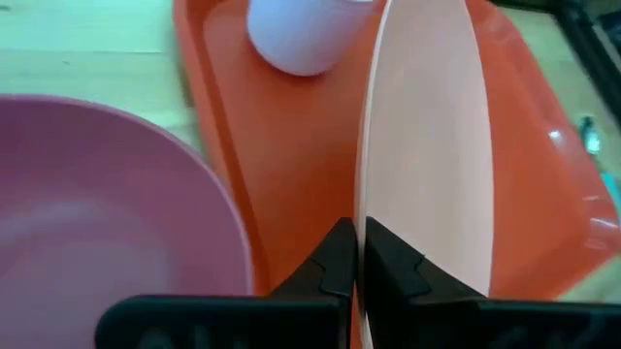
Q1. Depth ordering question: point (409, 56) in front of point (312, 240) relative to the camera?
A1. yep

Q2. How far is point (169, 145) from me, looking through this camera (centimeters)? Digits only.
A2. 14.5

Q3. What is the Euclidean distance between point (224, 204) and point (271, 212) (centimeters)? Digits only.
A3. 8.5

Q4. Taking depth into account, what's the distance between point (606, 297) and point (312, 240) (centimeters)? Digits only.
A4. 39.7

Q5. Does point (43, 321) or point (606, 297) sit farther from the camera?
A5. point (606, 297)

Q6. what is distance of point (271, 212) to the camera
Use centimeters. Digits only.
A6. 23.0

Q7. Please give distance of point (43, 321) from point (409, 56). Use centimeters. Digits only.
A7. 21.3

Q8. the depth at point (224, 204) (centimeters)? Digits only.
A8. 14.7

